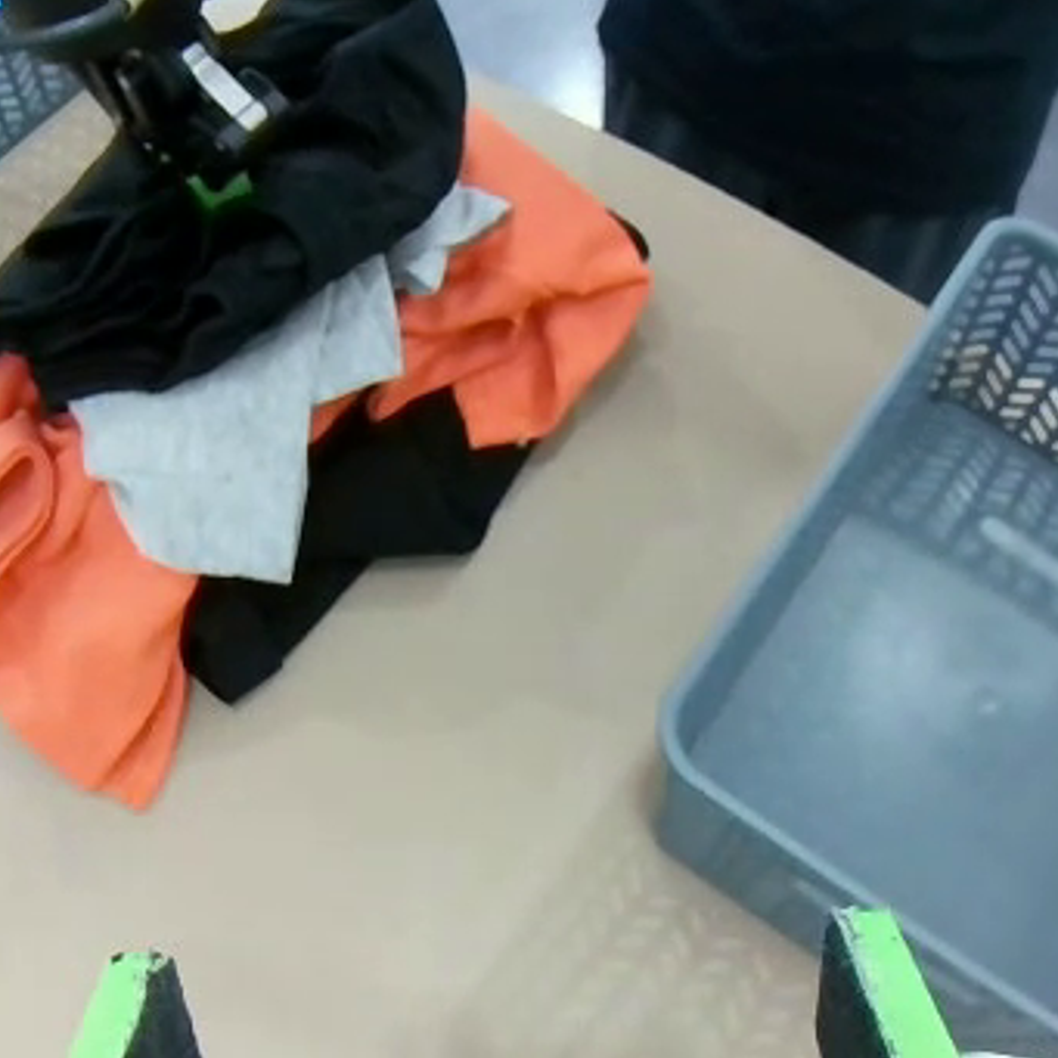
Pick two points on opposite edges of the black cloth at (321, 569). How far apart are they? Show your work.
Physical span ≈ 16.0 cm
Edges: (205, 686), (464, 427)
Span in the image = √((464 − 205)² + (686 − 427)²) = 366 px
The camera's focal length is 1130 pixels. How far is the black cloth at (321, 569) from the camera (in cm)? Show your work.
Depth = focal length × physical span / span in the image = 1130 × 16.0 / 366 = 49.4 cm
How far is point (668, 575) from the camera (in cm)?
51.0
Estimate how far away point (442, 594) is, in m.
0.502
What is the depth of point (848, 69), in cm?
62.7
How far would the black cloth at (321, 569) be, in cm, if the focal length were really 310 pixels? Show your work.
Depth = focal length × physical span / span in the image = 310 × 16.0 / 366 = 13.6 cm
